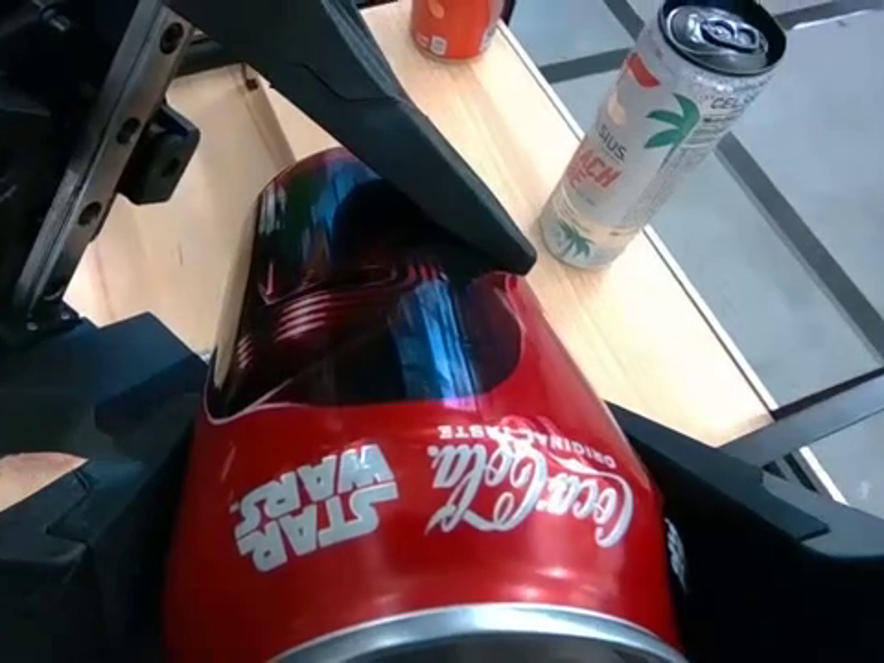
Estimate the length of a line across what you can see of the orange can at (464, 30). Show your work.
Physical size ≈ 5.7 cm
Endpoints: (413, 30), (492, 30)
Size in the image = 492 − 413 = 79 px
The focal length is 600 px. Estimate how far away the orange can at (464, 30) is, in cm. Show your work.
Depth = focal length × physical size / size in the image = 600 × 5.7 / 79 = 43.3 cm
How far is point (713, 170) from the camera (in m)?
1.584
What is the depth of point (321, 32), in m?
0.094
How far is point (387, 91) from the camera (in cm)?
9.7
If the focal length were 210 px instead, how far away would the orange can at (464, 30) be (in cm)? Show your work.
Depth = focal length × physical size / size in the image = 210 × 5.7 / 79 = 15.2 cm
